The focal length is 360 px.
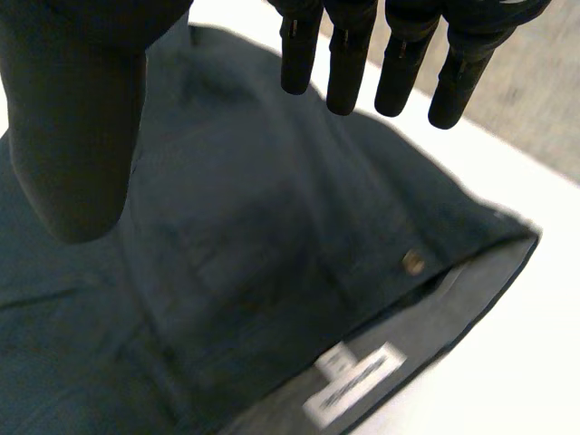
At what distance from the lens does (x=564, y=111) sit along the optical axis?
1.803 feet

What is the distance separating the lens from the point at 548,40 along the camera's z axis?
52.8cm

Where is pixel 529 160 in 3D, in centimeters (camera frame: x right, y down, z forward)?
(40.1, -8.9, 58.4)

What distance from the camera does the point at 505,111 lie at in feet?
1.98

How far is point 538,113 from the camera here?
22.58 inches

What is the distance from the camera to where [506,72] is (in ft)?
1.92

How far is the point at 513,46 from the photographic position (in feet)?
1.85

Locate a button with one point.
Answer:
[414,262]

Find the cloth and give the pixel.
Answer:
[226,236]

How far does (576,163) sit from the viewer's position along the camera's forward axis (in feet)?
1.83

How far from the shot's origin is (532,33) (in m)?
0.54

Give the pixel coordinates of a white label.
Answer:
[354, 384]
